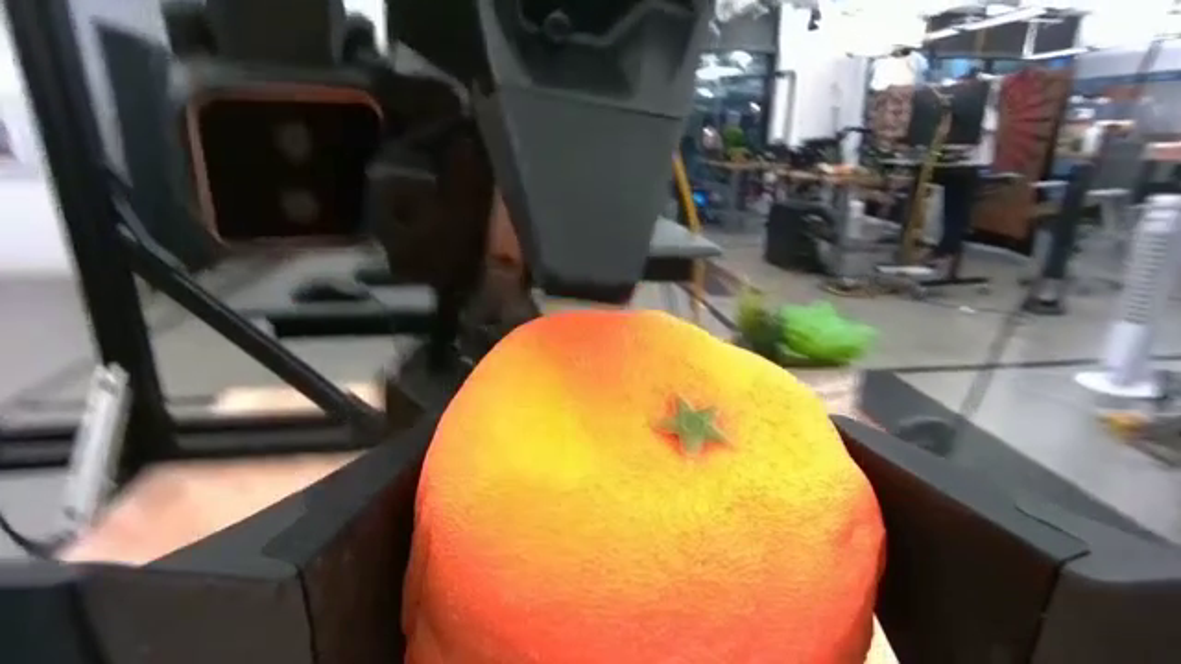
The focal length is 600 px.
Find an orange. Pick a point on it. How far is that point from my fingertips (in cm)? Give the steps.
Where the fingertips would meet: at (643, 437), depth ≈ 10.9 cm
Orange: at (646, 535), depth ≈ 6.9 cm
Forward = object depth − fingertip depth = 6.9 − 10.9 = -4.0 cm
Right of the fingertips ≈ -0.3 cm
Down from the fingertips ≈ 0.5 cm
Distance = √(forward² + right² + down²) = √((-4.0)² + (-0.3)² + 0.5²) = 4.0 cm
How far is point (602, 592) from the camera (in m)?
0.07
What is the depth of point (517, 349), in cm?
8.6
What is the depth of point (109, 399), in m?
0.54
